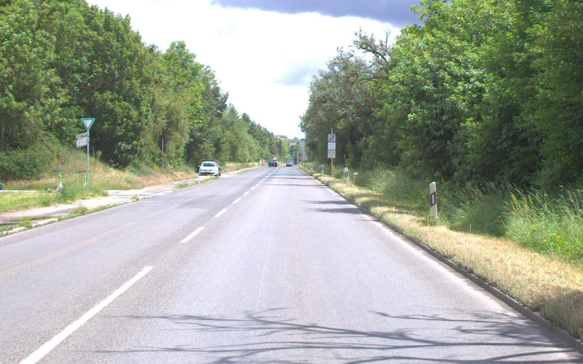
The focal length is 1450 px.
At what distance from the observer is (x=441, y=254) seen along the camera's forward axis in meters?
23.9

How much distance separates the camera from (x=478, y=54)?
42.0 metres

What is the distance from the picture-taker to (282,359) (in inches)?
440

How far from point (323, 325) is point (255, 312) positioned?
1397 mm

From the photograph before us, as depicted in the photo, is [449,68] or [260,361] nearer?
[260,361]

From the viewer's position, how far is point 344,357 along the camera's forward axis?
37.4 feet

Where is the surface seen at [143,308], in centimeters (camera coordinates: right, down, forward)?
(-151, 129, 1490)

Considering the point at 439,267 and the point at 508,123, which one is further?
the point at 508,123

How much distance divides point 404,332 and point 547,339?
129 cm

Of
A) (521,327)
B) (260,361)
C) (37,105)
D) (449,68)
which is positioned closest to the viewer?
(260,361)

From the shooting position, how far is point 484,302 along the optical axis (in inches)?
620

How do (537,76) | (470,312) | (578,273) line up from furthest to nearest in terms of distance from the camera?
(537,76) > (578,273) > (470,312)

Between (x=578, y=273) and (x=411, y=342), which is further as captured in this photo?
(x=578, y=273)

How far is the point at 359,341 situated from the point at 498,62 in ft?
86.0

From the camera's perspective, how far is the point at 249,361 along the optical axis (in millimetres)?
11150

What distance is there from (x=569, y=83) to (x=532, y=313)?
688 inches

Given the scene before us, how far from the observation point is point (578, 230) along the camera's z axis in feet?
76.5

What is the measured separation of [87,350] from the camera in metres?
11.6

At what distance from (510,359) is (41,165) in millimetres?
67587

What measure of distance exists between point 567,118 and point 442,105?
30.6 ft

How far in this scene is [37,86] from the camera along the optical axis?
7917 cm

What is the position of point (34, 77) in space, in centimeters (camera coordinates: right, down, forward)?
(-1413, -568, 7979)

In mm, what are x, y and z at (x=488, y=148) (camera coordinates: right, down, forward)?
(5388, -925, 39696)
